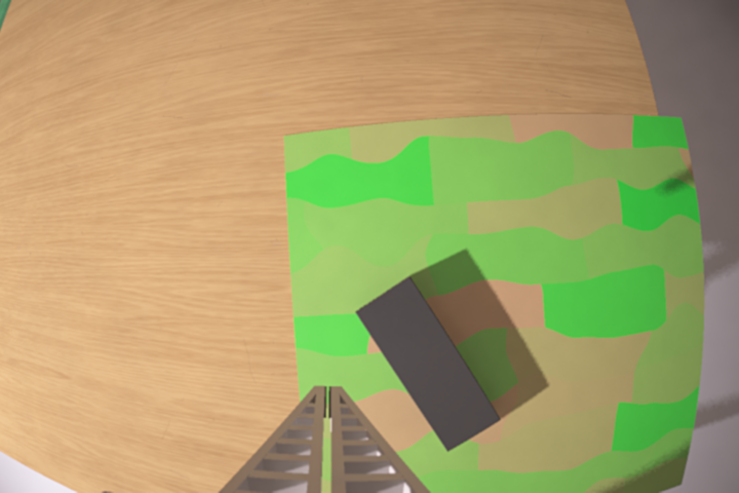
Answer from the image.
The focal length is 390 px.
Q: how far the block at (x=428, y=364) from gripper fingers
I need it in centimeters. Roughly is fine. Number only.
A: 12
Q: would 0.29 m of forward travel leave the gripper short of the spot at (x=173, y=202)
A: No.
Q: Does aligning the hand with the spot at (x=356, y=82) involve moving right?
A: Yes.
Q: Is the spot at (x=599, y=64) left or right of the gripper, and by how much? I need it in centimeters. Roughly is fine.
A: right: 24
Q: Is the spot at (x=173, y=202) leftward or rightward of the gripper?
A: left
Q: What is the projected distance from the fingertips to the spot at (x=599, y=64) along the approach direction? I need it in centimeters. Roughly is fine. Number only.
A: 10
